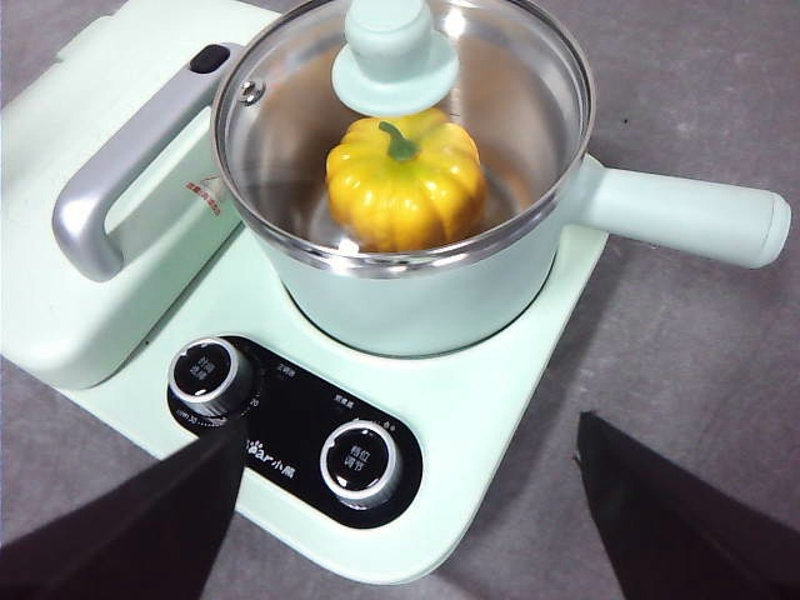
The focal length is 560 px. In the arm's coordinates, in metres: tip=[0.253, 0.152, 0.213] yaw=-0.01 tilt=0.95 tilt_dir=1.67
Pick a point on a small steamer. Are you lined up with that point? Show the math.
Small steamer: pixel (413, 294)
Spot straight below the gripper: (459, 545)
Error right in the picture ~ -0.009 m
Error up in the picture ~ 0.077 m
Picture right, in the arm's axes = (cos(yaw), sin(yaw)) = (cos(-0.01), sin(-0.01)) = (1.000, -0.010)
Picture up, in the arm's axes = (-sin(yaw), cos(yaw)) = (0.010, 1.000)
Move = error right * picture right + error up * picture up = -0.009 * (1.000, -0.010) + 0.077 * (0.010, 1.000) = (-0.008, 0.077) m
New position = tip + move = (0.253, 0.152) + (-0.008, 0.077) = (0.245, 0.229) m
Length of the move = sqrt((-0.008)**2 + 0.077**2) = 0.077 m
Lined up (within 0.02 m)? 0.077 >= 0.02, so no
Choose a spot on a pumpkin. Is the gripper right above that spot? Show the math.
Pumpkin: pixel (405, 179)
Spot straight below the gripper: (459, 545)
Error right in the picture ~ -0.013 m
Error up in the picture ~ 0.147 m
Picture right, in the arm's axes = (cos(yaw), sin(yaw)) = (cos(-0.01), sin(-0.01)) = (1.000, -0.010)
Picture up, in the arm's axes = (-sin(yaw), cos(yaw)) = (0.010, 1.000)
Move = error right * picture right + error up * picture up = -0.013 * (1.000, -0.010) + 0.147 * (0.010, 1.000) = (-0.012, 0.147) m
New position = tip + move = (0.253, 0.152) + (-0.012, 0.147) = (0.241, 0.299) m
Length of the move = sqrt((-0.012)**2 + 0.147**2) = 0.147 m
Lined up (within 0.02 m)? 0.147 >= 0.02, so no
